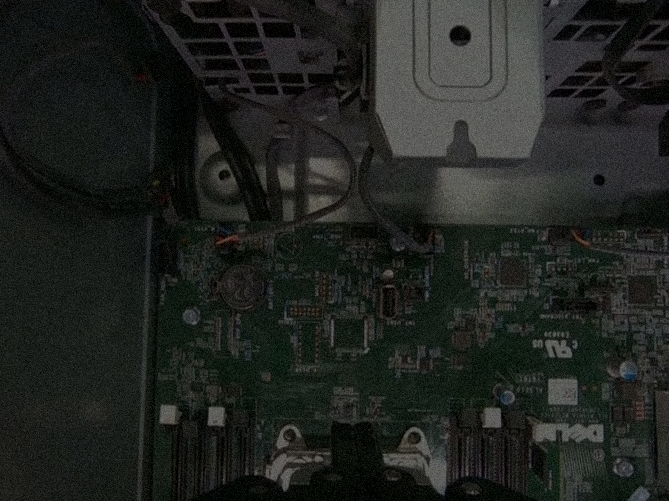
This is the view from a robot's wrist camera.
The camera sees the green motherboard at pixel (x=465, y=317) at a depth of 20.5 cm.
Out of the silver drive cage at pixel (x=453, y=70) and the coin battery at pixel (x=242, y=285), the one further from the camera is the coin battery.
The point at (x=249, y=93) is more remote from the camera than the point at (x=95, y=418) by 5.5 cm.
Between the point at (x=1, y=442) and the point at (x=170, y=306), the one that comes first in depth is the point at (x=1, y=442).
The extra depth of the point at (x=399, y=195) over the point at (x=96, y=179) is 6.4 cm.
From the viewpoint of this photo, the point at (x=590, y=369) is 20.3 cm away.
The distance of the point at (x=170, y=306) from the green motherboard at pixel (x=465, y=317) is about 13.5 cm.
